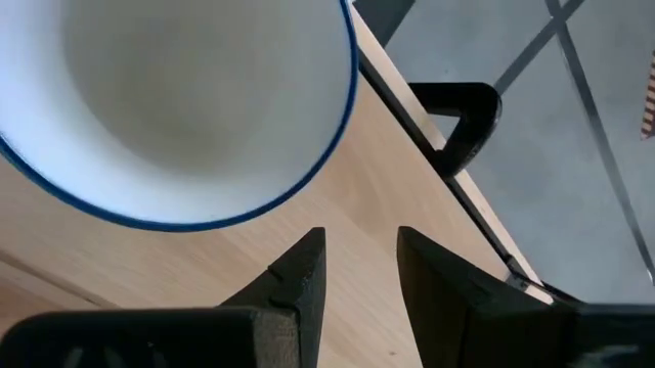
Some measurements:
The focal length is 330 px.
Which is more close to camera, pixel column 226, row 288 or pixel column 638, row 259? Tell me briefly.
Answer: Pretty sure it's pixel column 226, row 288.
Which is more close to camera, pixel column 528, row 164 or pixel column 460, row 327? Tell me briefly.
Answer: Pretty sure it's pixel column 460, row 327.
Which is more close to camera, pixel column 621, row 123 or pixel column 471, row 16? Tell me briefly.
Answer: Pretty sure it's pixel column 471, row 16.
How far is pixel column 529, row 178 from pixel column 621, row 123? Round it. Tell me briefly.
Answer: Straight line: 0.8 meters.
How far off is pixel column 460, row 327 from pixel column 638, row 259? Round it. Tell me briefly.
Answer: It comes to 3.1 meters.
